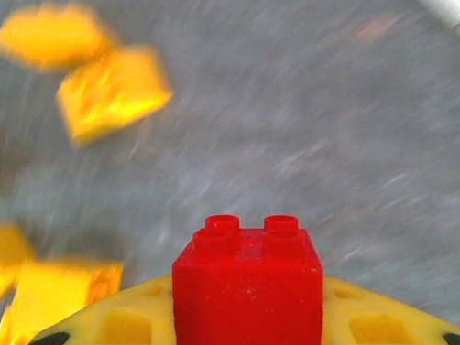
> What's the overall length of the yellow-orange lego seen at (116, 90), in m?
Maybe 0.063 m.
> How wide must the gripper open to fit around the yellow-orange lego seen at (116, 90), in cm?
3.9 cm, roughly.
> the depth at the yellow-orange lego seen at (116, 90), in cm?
Roughly 19.6 cm from the viewpoint.
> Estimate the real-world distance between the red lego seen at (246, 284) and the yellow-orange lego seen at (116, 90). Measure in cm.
About 16.1 cm, straight-line.
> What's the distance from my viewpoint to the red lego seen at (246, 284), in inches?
2.6 in.
